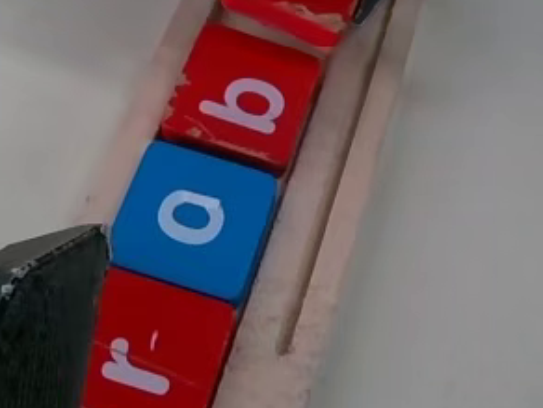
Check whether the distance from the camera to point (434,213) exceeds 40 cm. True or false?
false
